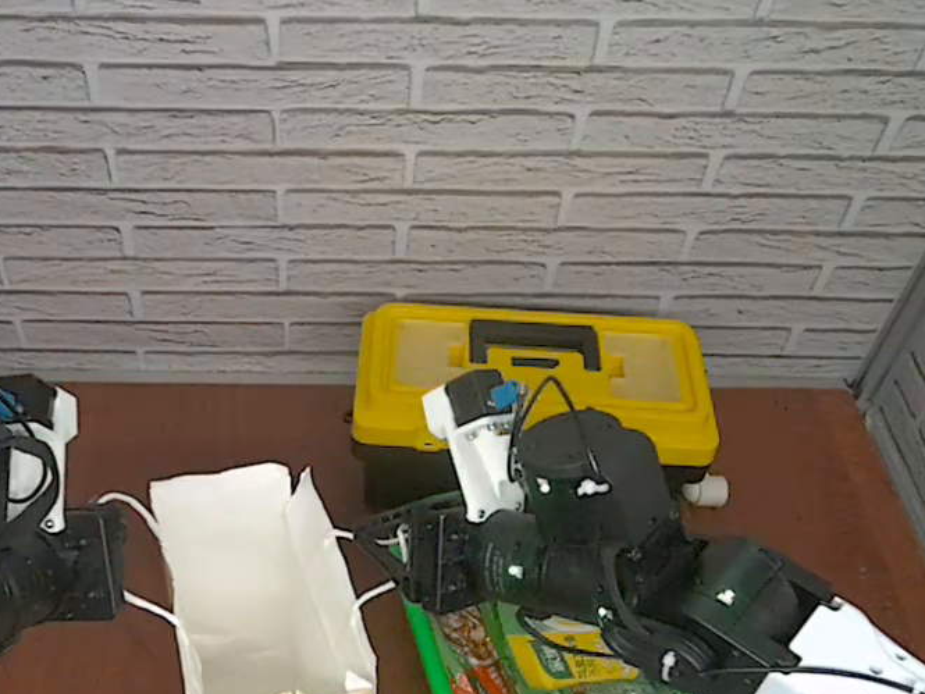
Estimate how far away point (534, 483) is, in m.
0.530
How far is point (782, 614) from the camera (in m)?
0.502
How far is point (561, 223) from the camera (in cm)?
110.1
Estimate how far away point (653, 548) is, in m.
0.534
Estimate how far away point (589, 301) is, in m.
1.182
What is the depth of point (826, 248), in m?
1.122
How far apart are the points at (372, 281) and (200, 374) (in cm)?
25.5
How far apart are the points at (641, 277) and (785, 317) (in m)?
0.189
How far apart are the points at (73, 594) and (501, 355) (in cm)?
57.4
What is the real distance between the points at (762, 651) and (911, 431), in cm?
86.4
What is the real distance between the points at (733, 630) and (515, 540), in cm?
14.3
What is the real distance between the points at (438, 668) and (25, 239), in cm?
65.4
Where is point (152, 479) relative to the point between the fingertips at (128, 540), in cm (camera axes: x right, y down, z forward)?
-0.2, -4.2, 9.7
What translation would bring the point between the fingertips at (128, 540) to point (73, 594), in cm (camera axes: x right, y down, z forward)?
-1.1, 2.5, -10.4
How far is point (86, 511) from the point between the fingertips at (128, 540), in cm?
11.0
